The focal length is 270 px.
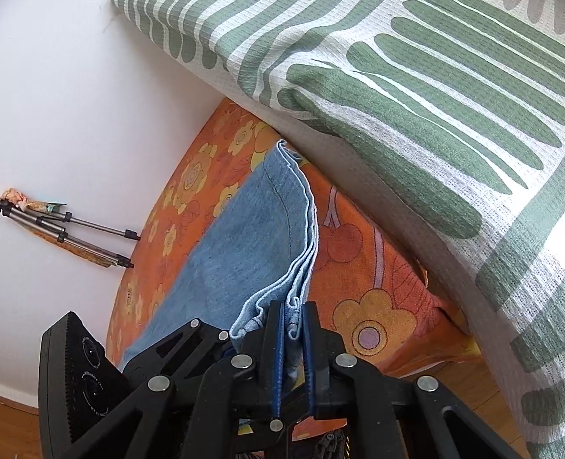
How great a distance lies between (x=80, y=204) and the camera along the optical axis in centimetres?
61.2

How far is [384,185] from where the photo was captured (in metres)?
0.257

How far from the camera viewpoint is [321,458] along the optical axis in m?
0.394

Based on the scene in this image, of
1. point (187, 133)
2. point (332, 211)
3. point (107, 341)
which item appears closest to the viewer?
point (332, 211)

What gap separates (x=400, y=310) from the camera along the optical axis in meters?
0.148

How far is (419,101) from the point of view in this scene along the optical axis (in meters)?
0.201

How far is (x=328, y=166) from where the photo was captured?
0.316m

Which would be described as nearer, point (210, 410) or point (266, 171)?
point (210, 410)

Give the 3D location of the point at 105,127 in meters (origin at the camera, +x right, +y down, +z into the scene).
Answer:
(-0.450, -0.264, 0.533)

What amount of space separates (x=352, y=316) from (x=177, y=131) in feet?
2.102

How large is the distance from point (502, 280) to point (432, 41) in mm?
291

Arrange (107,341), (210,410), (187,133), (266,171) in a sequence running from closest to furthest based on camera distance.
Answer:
(210,410) → (266,171) → (187,133) → (107,341)

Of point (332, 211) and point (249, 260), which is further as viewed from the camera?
point (249, 260)

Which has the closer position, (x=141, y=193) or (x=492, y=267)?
(x=492, y=267)

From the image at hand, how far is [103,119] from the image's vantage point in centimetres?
51.8

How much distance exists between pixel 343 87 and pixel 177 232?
15.59 inches

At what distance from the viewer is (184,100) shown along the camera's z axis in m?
0.581

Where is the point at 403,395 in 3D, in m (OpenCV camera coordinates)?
(0.035, 0.049, 0.061)

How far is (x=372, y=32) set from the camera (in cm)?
25.4

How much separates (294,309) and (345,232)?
4.03 inches

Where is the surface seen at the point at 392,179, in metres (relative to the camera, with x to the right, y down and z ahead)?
(0.074, -0.034, 0.167)

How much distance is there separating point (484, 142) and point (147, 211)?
799mm

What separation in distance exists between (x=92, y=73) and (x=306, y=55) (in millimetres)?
540
